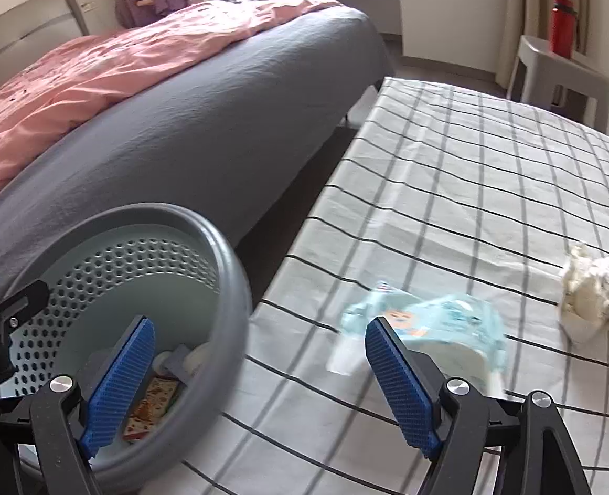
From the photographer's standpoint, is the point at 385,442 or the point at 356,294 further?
the point at 356,294

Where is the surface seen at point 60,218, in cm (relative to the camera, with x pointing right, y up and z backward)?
(-28.9, 3.3, -30.3)

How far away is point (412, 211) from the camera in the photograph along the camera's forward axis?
260 millimetres

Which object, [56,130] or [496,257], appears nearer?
[496,257]

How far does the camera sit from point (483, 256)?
225 mm

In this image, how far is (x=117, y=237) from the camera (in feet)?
0.970

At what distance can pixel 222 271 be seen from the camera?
21.1 cm

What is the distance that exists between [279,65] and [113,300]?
51.7 centimetres

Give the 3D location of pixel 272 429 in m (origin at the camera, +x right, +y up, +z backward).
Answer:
(-0.015, -0.102, -0.160)

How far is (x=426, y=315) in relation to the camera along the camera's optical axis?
0.560ft

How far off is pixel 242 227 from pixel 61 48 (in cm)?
198.3

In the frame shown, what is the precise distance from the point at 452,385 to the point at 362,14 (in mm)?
1103

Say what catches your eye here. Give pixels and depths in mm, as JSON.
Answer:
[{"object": "blue wipes pack", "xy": [434, 325], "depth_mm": 160}, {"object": "checked tablecloth", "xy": [470, 178], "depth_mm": 285}]

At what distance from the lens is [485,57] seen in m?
1.365

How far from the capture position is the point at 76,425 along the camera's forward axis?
0.183 ft

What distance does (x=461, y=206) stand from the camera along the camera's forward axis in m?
0.261

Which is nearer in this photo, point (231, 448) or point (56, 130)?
point (231, 448)

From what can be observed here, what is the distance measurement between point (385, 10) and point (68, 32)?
2.184 metres
